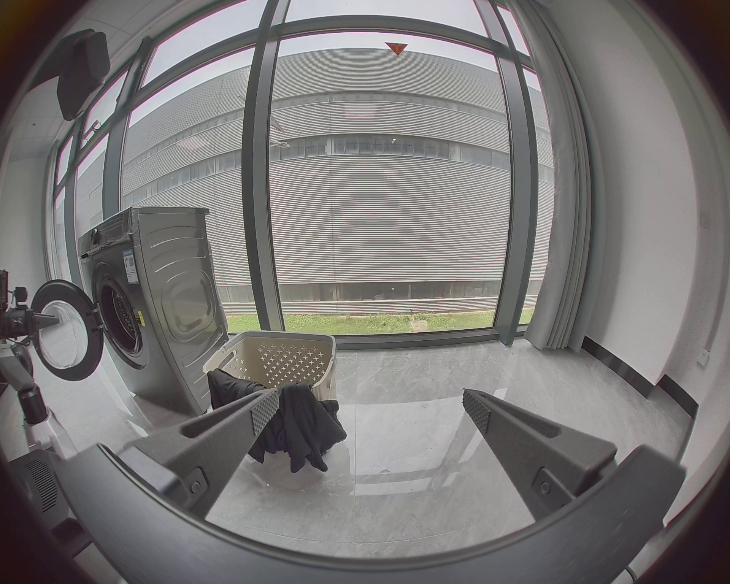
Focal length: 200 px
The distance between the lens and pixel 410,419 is 675 millimeters.
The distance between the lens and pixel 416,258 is 1071 millimeters.
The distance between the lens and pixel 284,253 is 1038 millimeters.
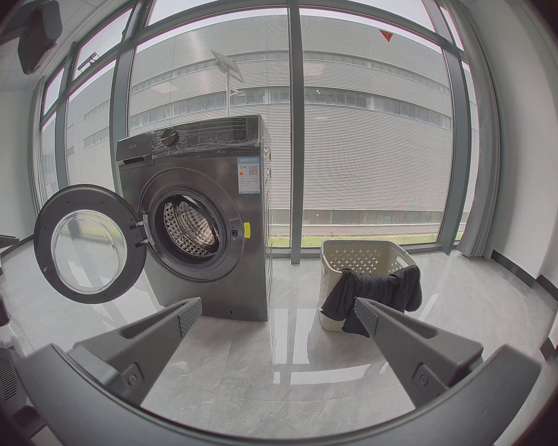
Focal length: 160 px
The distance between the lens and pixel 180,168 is 460 millimeters.
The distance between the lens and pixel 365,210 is 1175 millimeters.
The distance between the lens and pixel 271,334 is 645 millimeters.
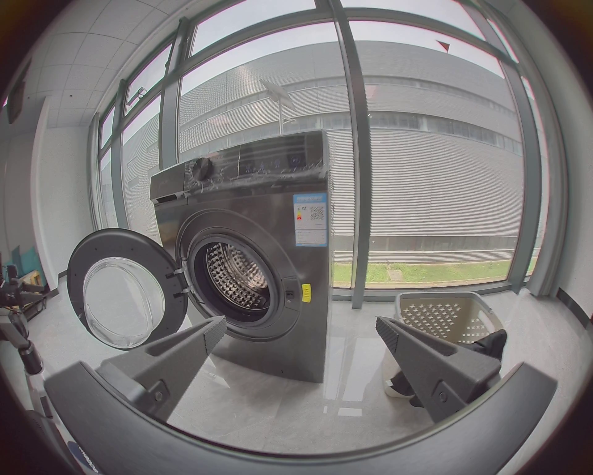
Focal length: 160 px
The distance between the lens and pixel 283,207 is 327 millimeters.
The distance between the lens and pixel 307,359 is 457 millimeters.
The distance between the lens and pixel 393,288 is 986 millimeters.
